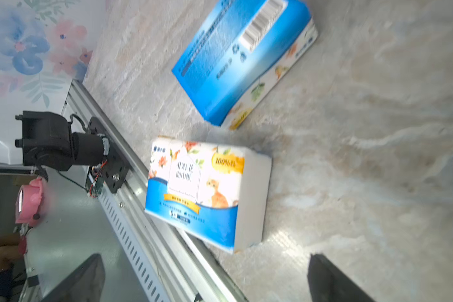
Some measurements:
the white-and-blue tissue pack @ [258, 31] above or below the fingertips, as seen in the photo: Above.
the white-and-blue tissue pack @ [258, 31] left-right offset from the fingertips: 4cm to the right.
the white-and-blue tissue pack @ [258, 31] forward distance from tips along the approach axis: 17cm.
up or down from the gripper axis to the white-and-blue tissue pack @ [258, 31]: Up.
